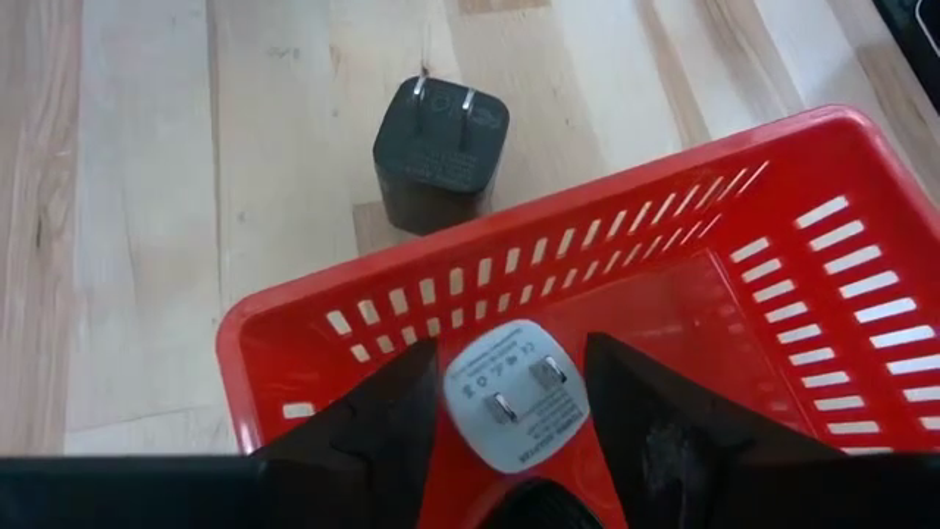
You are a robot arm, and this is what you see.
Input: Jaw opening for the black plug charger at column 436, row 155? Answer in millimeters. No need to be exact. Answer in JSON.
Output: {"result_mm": 32}
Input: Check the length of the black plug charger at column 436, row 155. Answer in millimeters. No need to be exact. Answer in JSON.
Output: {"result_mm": 47}
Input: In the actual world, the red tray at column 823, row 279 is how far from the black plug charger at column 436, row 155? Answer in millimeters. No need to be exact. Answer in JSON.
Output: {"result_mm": 110}
